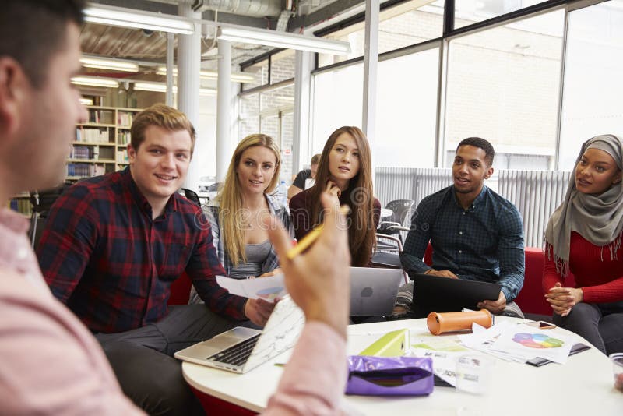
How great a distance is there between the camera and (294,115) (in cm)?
940

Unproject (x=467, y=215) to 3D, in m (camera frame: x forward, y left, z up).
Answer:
(3.03, -0.96, -0.05)

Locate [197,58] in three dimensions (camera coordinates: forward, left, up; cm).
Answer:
(764, 176, 231)

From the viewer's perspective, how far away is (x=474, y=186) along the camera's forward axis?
9.89 feet

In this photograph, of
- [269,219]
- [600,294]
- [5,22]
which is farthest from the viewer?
[600,294]

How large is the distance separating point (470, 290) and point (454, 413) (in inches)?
42.8

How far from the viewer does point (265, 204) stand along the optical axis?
2871 millimetres

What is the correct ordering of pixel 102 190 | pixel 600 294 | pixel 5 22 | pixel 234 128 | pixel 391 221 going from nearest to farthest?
pixel 5 22 < pixel 102 190 < pixel 600 294 < pixel 391 221 < pixel 234 128

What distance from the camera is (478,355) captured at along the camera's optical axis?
5.39 ft

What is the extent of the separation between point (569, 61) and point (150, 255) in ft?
15.2

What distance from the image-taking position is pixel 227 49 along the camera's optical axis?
9.23 meters

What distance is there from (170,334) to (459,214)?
1.89 metres

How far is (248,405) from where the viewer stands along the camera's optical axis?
1252 millimetres

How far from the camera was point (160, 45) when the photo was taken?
10266 mm

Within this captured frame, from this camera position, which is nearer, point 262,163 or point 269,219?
point 269,219

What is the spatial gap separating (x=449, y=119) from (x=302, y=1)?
321 centimetres

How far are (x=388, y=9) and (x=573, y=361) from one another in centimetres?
638

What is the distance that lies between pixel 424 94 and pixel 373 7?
79.1 inches

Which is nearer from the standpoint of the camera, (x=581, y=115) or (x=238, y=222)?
(x=238, y=222)

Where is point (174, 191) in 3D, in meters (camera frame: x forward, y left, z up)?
(2.02, 0.56, 0.07)

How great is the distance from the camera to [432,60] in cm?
672

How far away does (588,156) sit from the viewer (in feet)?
8.95

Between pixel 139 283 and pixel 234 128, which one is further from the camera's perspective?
pixel 234 128
